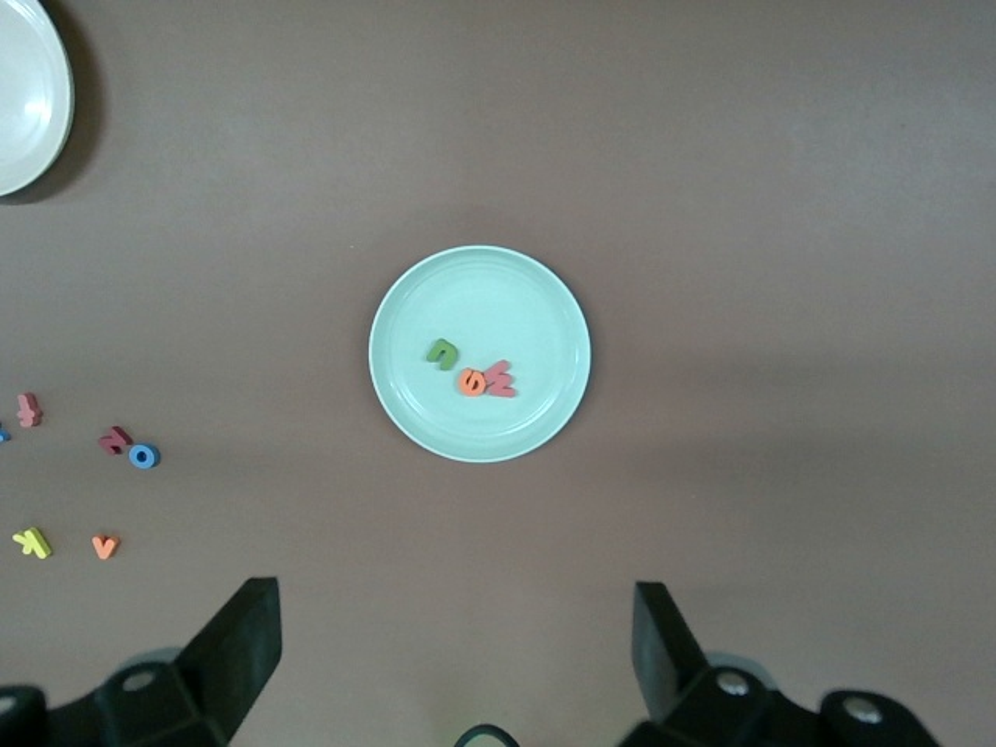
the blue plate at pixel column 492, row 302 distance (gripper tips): 0.406 metres
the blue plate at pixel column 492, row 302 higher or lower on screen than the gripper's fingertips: higher
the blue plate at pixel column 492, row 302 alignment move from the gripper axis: 0.006 metres to the right and 0.081 metres up
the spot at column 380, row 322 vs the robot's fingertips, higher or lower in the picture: higher
